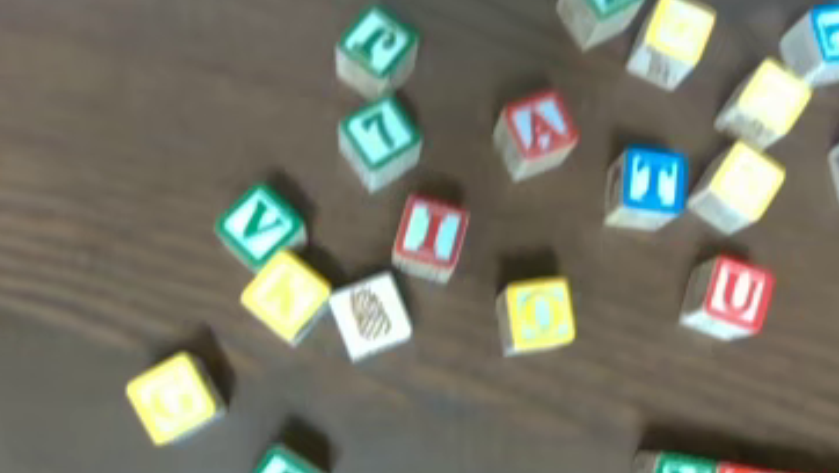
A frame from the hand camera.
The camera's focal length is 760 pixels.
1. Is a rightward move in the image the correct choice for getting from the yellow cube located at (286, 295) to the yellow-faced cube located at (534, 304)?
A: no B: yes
B
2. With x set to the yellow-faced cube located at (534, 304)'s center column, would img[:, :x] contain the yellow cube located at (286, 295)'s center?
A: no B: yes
B
